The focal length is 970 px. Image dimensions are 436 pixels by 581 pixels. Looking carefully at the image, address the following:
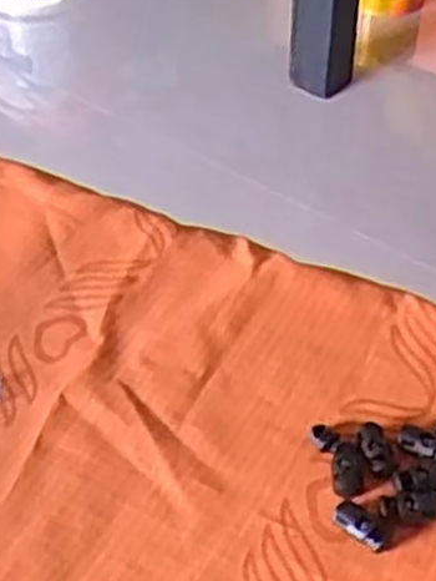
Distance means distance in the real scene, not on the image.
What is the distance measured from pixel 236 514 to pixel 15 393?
0.450 ft

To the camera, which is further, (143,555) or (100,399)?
(100,399)

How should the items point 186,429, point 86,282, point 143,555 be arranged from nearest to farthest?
point 143,555
point 186,429
point 86,282

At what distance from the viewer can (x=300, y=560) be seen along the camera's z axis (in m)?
0.438

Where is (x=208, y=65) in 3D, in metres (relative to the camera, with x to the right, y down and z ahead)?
(-0.019, -0.405, 1.793)

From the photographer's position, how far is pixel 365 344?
1.735 ft

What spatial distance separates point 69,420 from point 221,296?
11.6cm

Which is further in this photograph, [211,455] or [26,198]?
[26,198]

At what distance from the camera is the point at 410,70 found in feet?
5.928

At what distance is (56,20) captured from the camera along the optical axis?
5.650 feet

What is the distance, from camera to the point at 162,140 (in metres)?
1.462

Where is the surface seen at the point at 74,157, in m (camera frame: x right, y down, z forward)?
(-0.304, -0.278, 2.053)

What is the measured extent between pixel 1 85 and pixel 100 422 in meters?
1.497

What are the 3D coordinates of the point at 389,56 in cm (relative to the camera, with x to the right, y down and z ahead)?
(29.6, -40.5, 175.3)

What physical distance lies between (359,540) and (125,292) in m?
0.199

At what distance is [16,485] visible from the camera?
1.518 ft

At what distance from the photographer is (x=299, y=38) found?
4.892ft

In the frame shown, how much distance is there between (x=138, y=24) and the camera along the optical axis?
1741 millimetres

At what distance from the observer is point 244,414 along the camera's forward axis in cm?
49.6

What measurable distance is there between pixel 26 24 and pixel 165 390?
137.0cm

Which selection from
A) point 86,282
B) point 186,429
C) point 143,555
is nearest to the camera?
point 143,555

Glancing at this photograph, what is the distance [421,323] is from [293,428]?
102 millimetres
